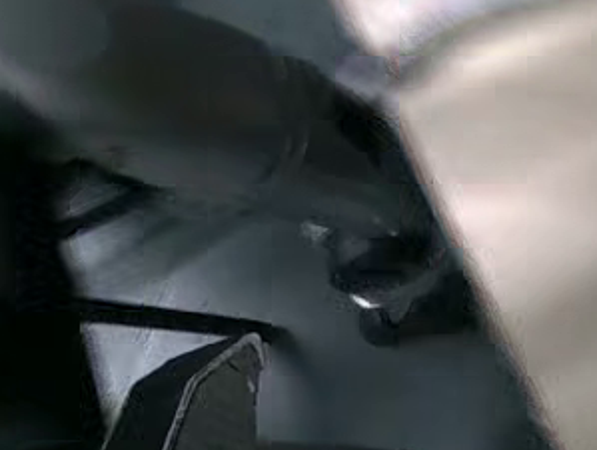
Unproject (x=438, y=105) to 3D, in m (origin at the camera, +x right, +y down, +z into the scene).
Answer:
(0.035, -0.029, 0.192)

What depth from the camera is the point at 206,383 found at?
86 millimetres

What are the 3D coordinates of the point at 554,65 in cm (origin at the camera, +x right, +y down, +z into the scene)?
(6.0, -3.8, 18.0)

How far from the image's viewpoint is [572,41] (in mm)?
176

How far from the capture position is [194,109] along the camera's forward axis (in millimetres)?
417

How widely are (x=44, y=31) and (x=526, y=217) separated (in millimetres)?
263

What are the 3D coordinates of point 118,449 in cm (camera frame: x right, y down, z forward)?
(-1.7, 2.1, 7.5)

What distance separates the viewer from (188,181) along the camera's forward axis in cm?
44.8

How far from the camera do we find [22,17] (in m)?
0.368

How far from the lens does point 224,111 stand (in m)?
0.429

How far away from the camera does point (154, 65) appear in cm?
40.0

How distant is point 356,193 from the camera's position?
538 mm

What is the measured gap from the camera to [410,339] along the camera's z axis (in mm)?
955
